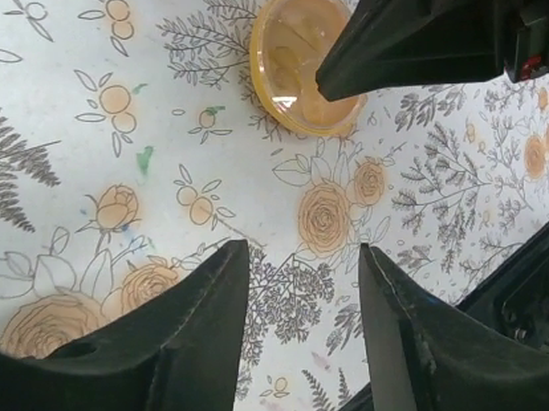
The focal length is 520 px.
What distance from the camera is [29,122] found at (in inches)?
7.64

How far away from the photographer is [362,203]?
1.002 ft

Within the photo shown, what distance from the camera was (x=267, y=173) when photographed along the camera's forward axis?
0.262 m

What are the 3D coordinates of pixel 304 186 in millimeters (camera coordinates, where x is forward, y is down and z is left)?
(277, -10, -16)

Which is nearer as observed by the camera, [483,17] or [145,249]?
[483,17]

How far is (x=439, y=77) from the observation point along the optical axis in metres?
0.229

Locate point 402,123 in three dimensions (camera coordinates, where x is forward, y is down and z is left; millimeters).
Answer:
(328, -52, -82)

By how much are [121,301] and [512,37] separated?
0.183 m

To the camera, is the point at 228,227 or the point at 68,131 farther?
the point at 228,227

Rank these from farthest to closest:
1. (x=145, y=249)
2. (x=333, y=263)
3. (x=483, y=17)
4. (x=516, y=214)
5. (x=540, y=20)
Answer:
(x=516, y=214)
(x=333, y=263)
(x=145, y=249)
(x=483, y=17)
(x=540, y=20)

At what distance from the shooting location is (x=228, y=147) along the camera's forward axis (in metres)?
0.247

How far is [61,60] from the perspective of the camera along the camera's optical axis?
0.658ft

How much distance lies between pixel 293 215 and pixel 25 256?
0.128 meters

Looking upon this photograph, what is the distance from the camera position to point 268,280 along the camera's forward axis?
0.866ft

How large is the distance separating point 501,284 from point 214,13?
0.308 m

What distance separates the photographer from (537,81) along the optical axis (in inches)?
17.54

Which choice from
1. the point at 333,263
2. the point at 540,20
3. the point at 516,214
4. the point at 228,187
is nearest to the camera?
the point at 540,20

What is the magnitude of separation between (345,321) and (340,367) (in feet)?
0.086

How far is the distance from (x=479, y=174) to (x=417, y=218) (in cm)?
8.4

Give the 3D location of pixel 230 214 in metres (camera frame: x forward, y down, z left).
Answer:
(0.249, 0.004, 0.021)

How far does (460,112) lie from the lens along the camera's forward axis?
36.9cm

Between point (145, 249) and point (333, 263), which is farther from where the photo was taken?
point (333, 263)

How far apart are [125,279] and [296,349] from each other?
4.08 inches
